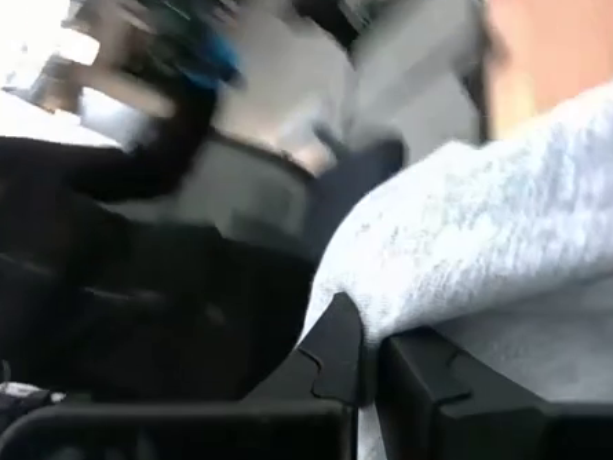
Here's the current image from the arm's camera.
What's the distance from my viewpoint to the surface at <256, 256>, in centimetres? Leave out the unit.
65.1
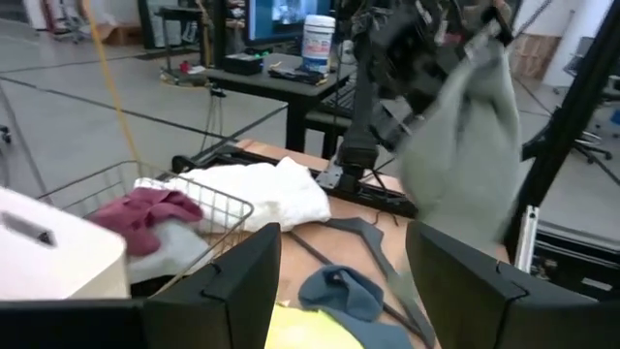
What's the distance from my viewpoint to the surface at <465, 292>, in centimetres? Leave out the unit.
7.2
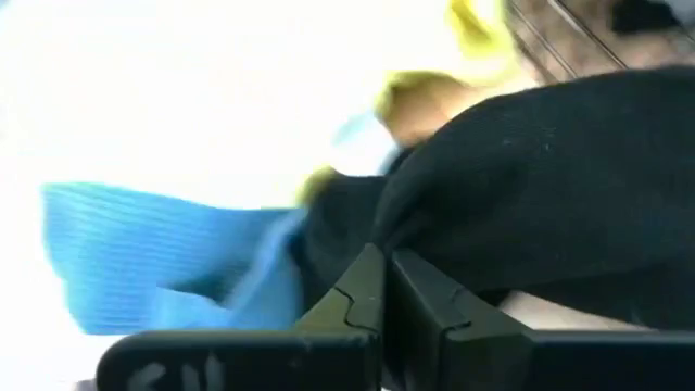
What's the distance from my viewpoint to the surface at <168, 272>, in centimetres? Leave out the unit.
18.7
